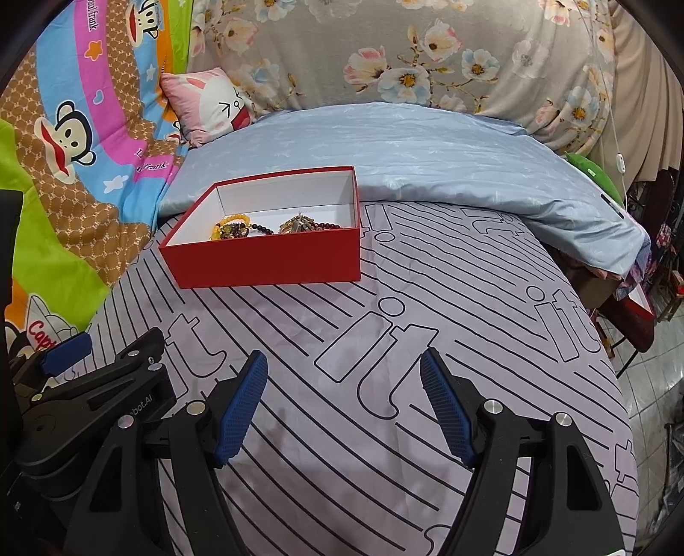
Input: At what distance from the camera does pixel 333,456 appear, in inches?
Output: ~6.3in
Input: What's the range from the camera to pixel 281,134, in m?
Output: ~0.685m
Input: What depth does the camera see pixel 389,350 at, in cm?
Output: ~22.0cm
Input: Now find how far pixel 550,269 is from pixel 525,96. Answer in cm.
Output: ~99.9cm
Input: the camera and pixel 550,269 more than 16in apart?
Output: no
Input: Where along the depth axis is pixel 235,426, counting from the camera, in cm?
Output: ~7.5cm
